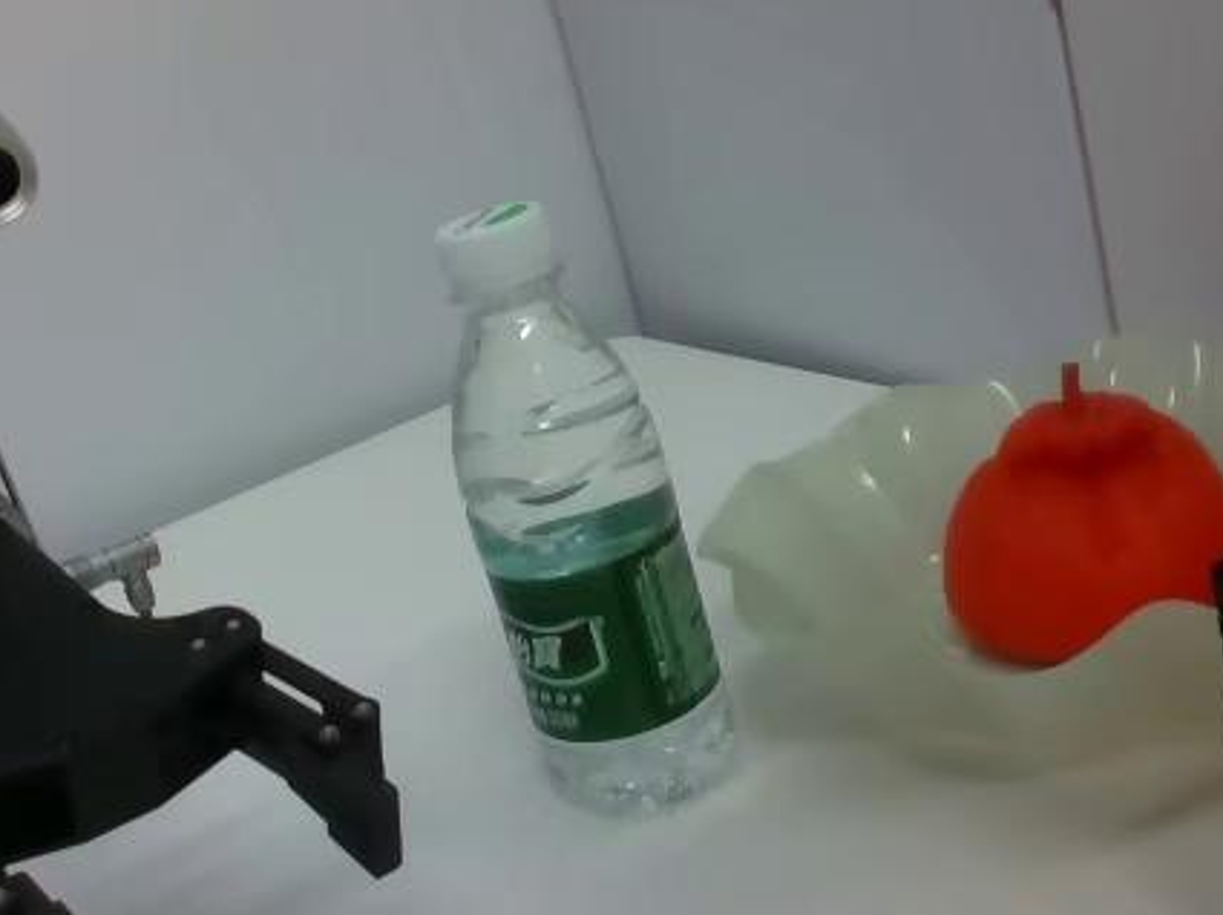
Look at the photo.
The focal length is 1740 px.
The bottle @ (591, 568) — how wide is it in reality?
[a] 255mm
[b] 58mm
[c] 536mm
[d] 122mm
b
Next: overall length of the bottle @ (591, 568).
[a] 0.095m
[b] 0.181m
b
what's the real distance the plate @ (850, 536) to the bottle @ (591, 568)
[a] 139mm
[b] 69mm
a
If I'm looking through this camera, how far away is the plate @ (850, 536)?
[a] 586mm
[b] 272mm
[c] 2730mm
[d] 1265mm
a
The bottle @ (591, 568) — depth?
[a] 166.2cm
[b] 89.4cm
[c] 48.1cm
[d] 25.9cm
c
